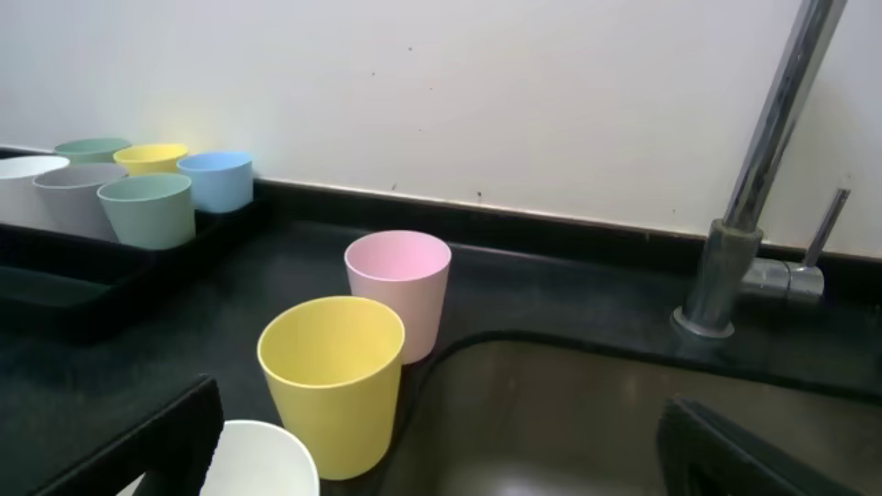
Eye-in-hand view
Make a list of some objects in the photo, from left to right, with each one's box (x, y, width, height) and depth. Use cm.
- black tray: [0, 200, 267, 143], 42.6 cm
- gray cup: [33, 163, 94, 78], 41.1 cm
- green cup: [54, 138, 77, 27], 55.1 cm
- gray cup: [98, 174, 98, 75], 40.1 cm
- yellow cup: [113, 143, 74, 32], 53.9 cm
- blue cup: [178, 152, 76, 62], 48.5 cm
- yellow cup: [258, 296, 147, 183], 28.8 cm
- pink cup: [345, 231, 107, 133], 36.6 cm
- sink: [379, 339, 503, 157], 32.0 cm
- metal faucet: [671, 0, 177, 338], 35.1 cm

